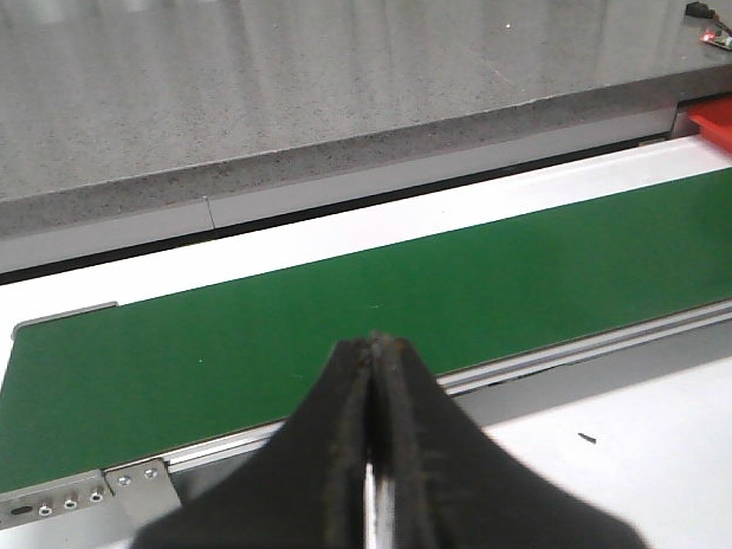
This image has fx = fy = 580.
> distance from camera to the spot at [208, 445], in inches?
About 14.5 in.
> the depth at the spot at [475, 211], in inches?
Looks like 25.8 in.
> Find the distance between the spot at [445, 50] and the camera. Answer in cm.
Approximately 79.7 cm.
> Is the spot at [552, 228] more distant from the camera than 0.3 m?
yes
